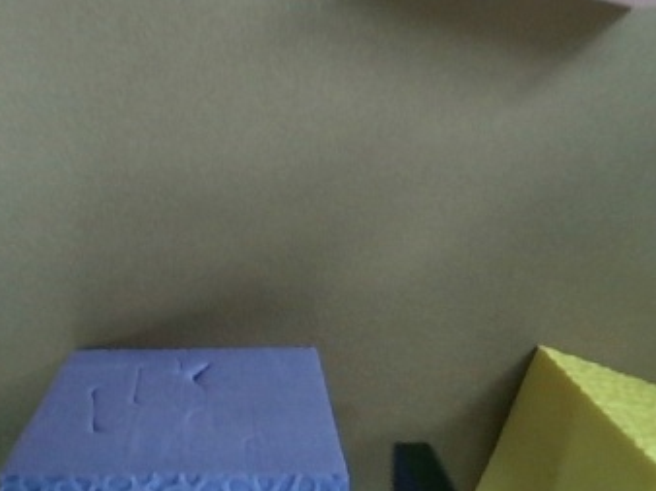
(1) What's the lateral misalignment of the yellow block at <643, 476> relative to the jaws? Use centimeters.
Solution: 8.4 centimeters to the right
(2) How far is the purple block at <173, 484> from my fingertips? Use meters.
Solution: 0.038 meters
